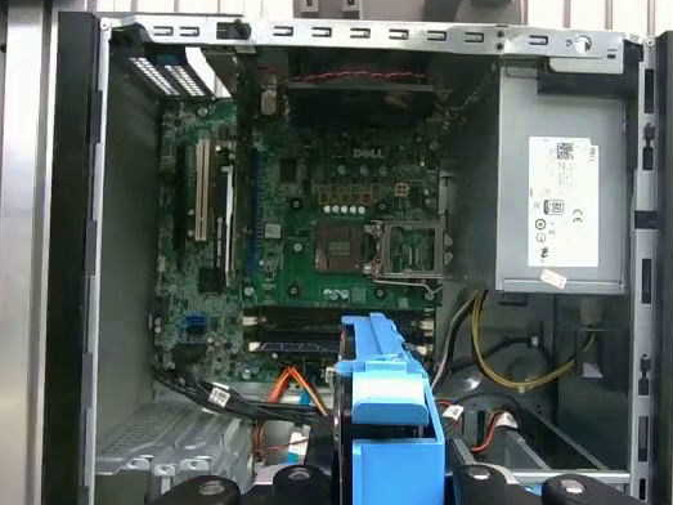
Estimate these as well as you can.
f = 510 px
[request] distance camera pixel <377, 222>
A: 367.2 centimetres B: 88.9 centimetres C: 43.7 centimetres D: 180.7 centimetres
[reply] C
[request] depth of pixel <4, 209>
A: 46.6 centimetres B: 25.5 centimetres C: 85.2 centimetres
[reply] A
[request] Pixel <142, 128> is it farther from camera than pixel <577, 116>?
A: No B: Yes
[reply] B
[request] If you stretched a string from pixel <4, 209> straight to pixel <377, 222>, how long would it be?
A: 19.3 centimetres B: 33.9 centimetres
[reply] B
